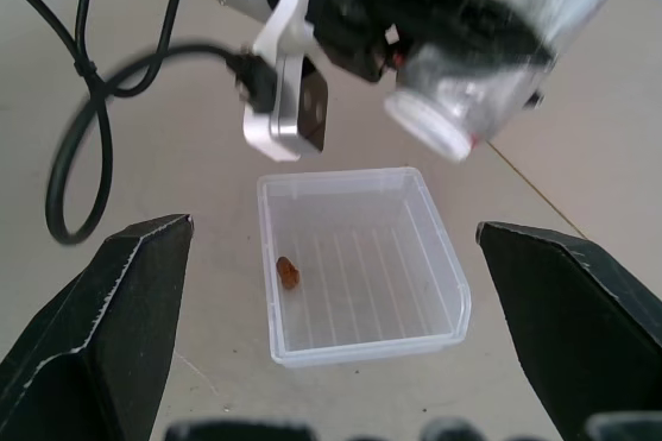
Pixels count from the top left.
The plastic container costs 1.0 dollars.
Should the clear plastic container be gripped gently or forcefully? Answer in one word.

Gently

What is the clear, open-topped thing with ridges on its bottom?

A plastic container.

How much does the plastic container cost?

1.0 dollars.

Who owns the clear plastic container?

Can't tell from the photo.

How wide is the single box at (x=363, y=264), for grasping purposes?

~10.7 cm

